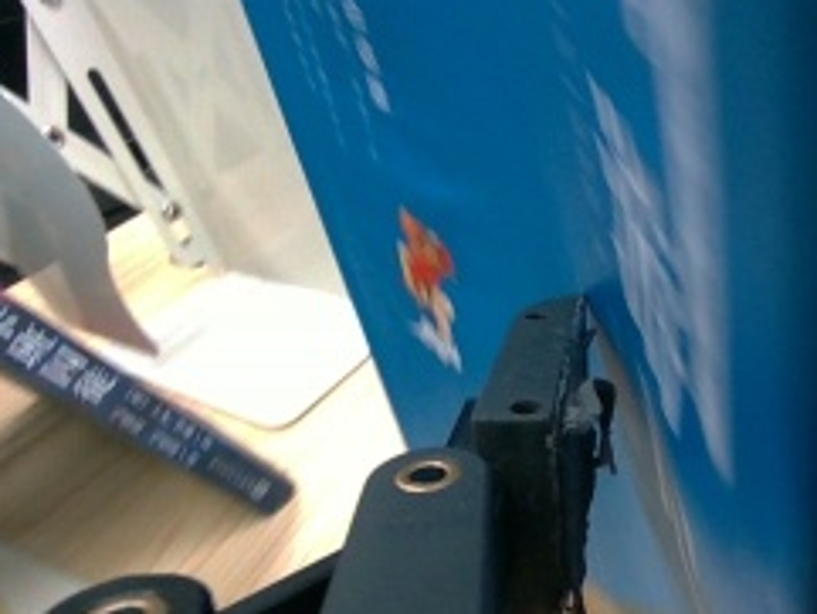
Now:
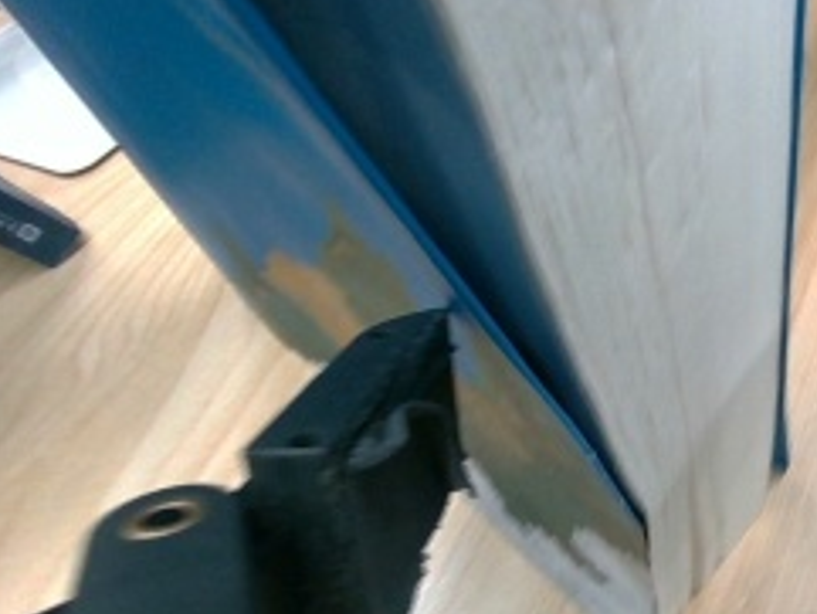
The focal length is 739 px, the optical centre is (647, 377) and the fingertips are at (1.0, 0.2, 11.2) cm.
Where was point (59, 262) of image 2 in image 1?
[273, 513]
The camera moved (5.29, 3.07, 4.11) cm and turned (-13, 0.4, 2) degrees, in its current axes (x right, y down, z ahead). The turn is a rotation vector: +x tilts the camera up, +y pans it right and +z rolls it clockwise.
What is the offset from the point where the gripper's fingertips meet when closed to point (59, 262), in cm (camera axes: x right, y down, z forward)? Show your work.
Match in image 1: (273, 513)
Lens distortion: small
Corrected for the turn = (273, 513) rotated by (13, -0.4, -2) degrees = (275, 357)
Shift in x = 275 − 59 = 216 px
Pixels from centre = 275 − 647 = -372 px
Depth = (focal length × move right − pixels from centre × move ahead) ÷ shift = (739 × 5.29 − (-372) × 4.11) ÷ 216 = (3909.31 − (-1528.92)) ÷ 216 = 5438.23 ÷ 216 = 25.2 cm
Right of the camera ≈ -20.3 cm
Down from the camera ≈ -4.0 cm
From the fingertips = (right, down, depth) − fingertips = (-20.3, -4.0, 25.2) − (1.0, 0.2, 11.2) = (-21.3, -4.2, 14.0) cm
Would the fingertips close on that exact spot? no
